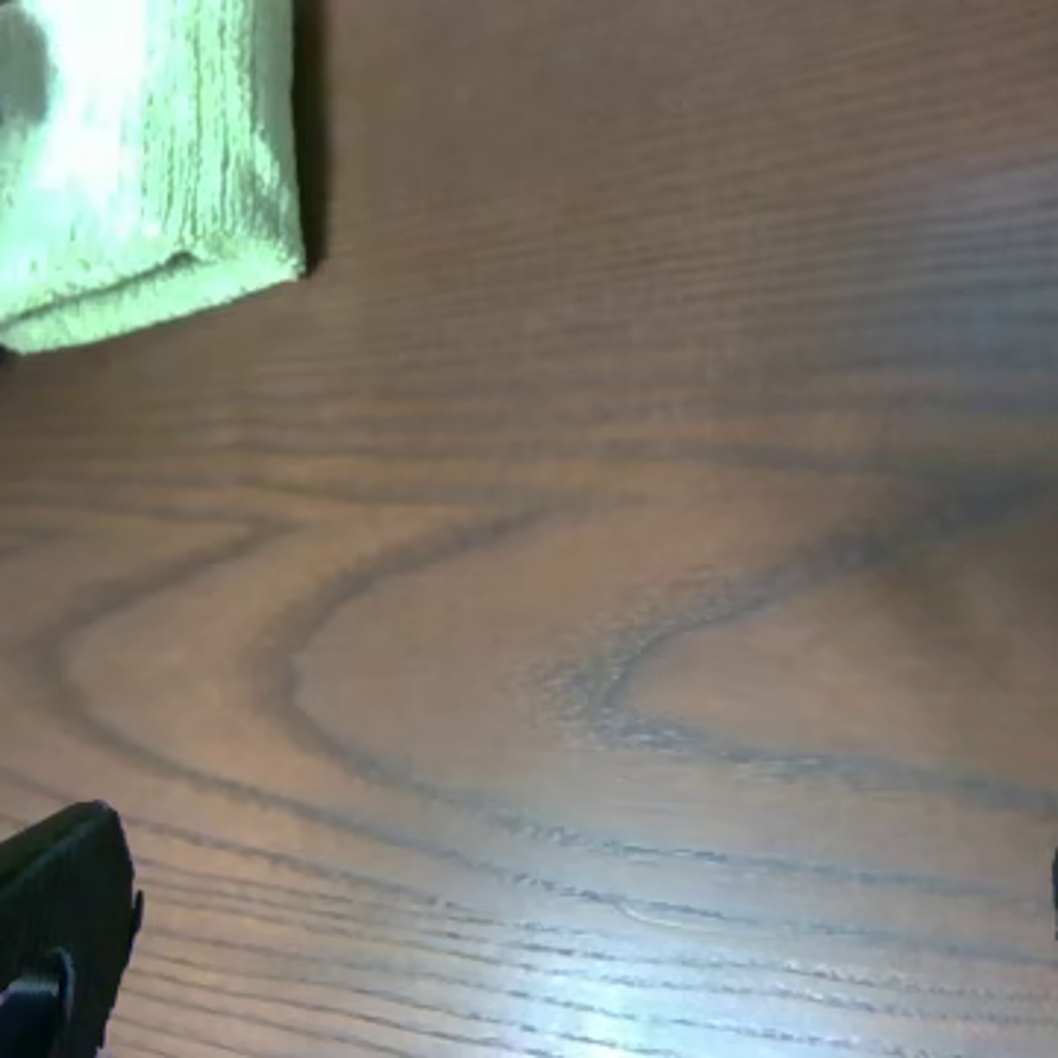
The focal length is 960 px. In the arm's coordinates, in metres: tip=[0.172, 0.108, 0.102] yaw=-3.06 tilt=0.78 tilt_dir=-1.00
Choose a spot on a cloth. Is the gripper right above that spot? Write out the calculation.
Cloth: pixel (95, 218)
Where the gripper would land: (815, 817)
Gap right in the picture ≈ -0.187 m
Gap up in the picture ≈ 0.161 m
Picture right, in the arm's axes = (cos(yaw), sin(yaw)) = (cos(-3.06), sin(-3.06)) = (-0.997, -0.082)
Picture up, in the arm's axes = (-sin(yaw), cos(yaw)) = (0.082, -0.997)
Move = gap right · picture right + gap up · picture up = -0.187 · (-0.997, -0.082) + 0.161 · (0.082, -0.997) = (0.200, -0.145) m
Goal = tip + move = (0.172, 0.108) + (0.200, -0.145) = (0.372, -0.037) m
Distance to move = √(0.200² + (-0.145)²) = 0.247 m
Lined up (within 0.02 m)? 0.247 ≥ 0.02, so no
